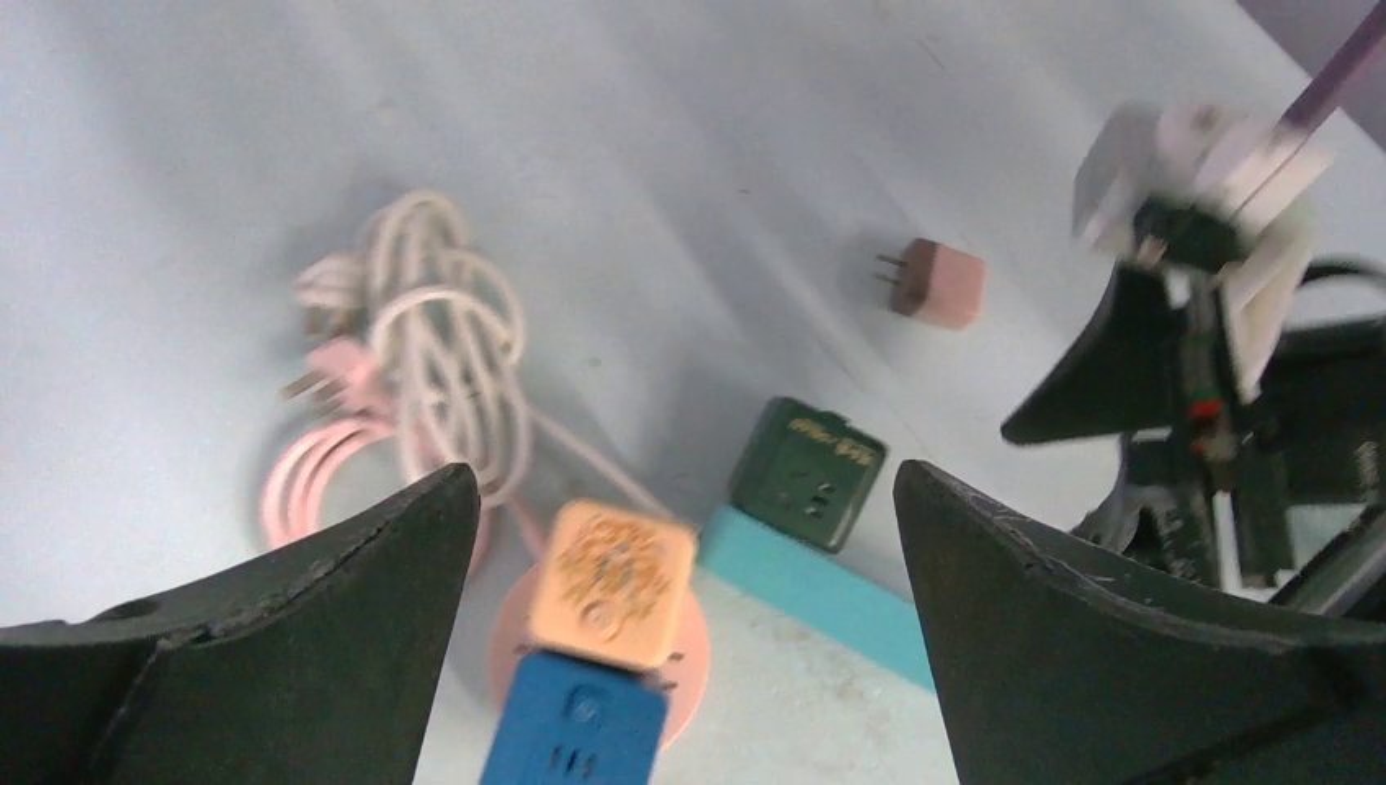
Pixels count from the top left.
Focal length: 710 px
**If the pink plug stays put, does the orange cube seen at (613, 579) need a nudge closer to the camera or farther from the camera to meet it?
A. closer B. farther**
B. farther

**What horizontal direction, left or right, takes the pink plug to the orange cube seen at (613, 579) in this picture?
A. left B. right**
A. left

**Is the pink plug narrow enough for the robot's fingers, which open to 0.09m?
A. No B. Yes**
B. Yes

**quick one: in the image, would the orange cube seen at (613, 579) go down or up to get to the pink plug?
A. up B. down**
A. up

